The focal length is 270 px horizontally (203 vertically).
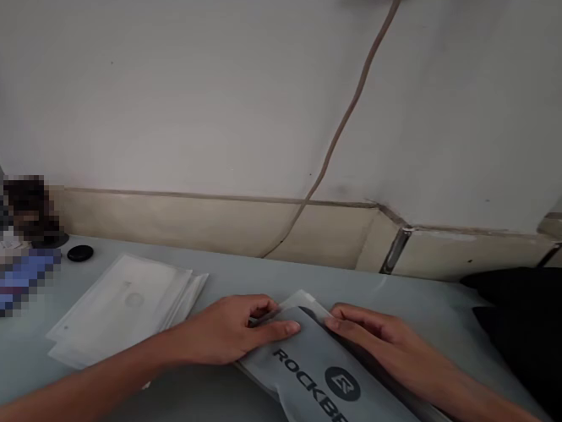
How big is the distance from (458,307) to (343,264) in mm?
187

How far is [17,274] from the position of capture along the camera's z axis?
34.7 centimetres

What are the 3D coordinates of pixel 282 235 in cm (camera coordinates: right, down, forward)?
(-0.2, 6.5, 59.9)

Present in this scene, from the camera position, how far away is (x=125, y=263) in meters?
0.443

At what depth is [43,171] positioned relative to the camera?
0.442 meters

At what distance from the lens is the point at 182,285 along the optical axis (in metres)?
0.436

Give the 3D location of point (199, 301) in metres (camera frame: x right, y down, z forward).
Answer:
(-0.125, 0.183, 0.425)

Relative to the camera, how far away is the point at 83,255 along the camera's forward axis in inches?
17.56

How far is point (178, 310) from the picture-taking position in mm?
396

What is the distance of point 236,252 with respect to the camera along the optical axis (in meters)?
0.617

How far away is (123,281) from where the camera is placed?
1.347 ft

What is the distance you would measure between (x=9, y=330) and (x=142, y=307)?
18.8 centimetres

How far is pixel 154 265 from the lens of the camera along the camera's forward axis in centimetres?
45.9

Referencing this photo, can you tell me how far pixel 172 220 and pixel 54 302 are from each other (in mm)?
289

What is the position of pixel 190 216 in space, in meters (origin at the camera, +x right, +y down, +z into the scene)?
(-0.188, 0.022, 0.563)

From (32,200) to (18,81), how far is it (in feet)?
1.036
